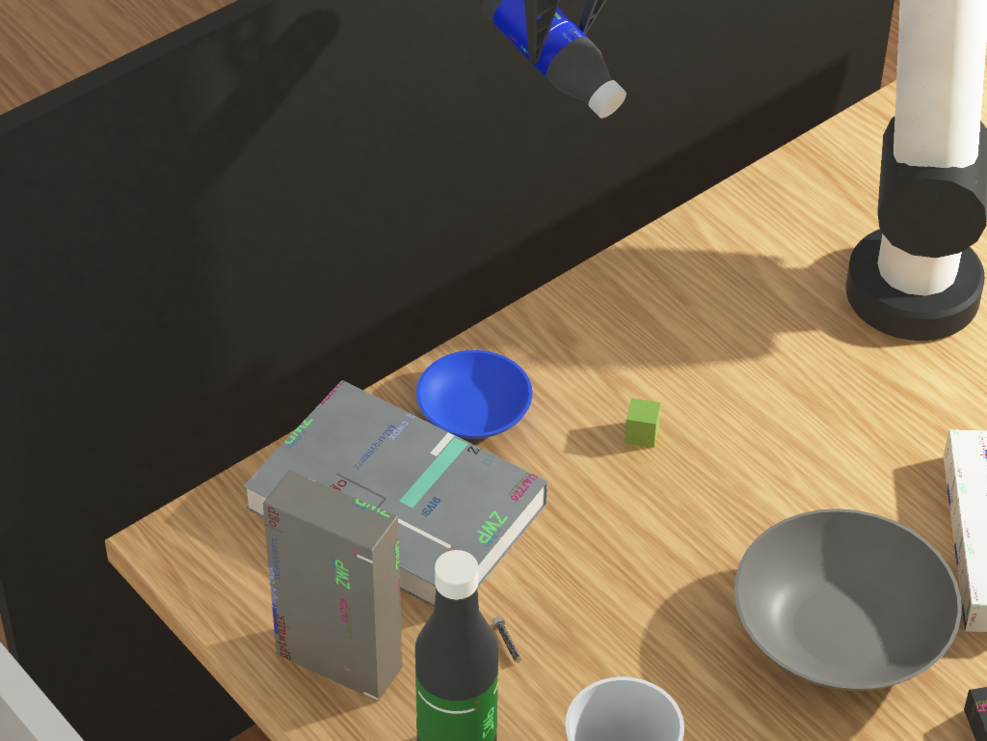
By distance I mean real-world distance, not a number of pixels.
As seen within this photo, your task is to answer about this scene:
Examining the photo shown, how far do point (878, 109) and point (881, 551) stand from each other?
22.21 inches

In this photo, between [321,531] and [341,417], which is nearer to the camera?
[321,531]

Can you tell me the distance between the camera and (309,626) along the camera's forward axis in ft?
6.296

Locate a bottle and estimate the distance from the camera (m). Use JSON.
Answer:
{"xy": [562, 56], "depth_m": 2.075}

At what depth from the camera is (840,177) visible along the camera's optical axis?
2352 mm

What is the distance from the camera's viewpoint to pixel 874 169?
7.743ft

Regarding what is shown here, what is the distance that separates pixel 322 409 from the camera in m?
2.109

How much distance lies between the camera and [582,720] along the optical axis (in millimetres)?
1850

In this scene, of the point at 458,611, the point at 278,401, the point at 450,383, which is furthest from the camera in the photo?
the point at 278,401

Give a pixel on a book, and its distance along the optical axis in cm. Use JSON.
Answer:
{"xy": [410, 482], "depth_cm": 205.6}

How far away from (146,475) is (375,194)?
343 mm

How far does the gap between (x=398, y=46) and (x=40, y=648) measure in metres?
0.686

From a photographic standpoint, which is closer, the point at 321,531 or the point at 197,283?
the point at 321,531

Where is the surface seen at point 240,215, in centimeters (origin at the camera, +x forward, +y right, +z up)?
(225.1, -22.6, 13.8)

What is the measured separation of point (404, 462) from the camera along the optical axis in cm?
207.0

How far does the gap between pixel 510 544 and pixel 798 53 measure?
0.870 metres

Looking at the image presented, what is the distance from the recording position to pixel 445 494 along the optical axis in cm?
204.8

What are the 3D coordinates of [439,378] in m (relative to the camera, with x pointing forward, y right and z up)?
(2.158, -0.047, -0.007)

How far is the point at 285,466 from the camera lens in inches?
81.35
